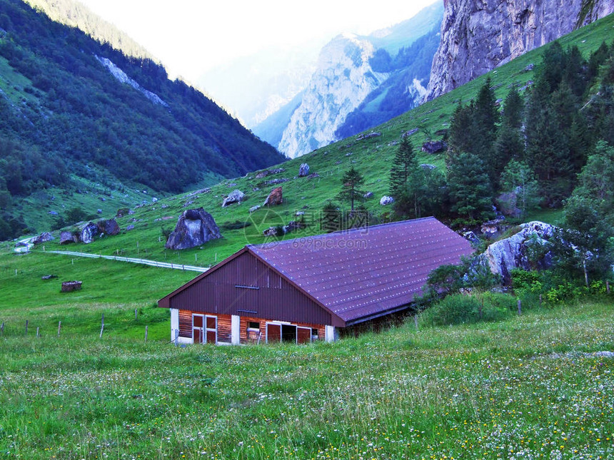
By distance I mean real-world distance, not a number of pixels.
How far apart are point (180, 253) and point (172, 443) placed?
70963 mm

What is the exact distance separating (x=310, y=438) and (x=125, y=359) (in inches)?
560

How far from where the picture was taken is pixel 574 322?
862 inches

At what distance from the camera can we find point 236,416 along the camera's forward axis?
37.4ft

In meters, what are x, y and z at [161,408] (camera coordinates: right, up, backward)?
(-3.85, -4.73, -12.78)

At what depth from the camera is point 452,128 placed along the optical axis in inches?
3044

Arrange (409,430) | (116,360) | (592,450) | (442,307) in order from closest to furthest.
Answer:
(592,450) < (409,430) < (116,360) < (442,307)

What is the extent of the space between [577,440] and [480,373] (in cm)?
525

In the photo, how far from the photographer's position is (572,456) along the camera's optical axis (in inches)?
295

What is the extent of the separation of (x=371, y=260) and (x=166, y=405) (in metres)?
26.3

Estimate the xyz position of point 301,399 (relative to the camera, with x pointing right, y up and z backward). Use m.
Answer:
(-0.14, -4.33, -12.36)

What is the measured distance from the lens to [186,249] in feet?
261

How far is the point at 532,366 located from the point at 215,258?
60475 mm

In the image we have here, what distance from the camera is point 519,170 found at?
5891cm

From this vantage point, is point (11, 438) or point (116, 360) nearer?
point (11, 438)

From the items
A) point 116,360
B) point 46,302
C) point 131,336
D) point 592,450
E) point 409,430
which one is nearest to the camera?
point 592,450

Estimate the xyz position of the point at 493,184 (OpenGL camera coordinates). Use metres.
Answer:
(25.42, 6.22, -65.69)

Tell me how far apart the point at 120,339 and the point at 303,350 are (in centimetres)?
1461

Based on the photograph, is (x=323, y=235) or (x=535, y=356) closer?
(x=535, y=356)

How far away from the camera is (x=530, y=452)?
25.9 feet

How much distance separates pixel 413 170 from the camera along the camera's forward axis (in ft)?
225

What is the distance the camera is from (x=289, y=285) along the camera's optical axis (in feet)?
105
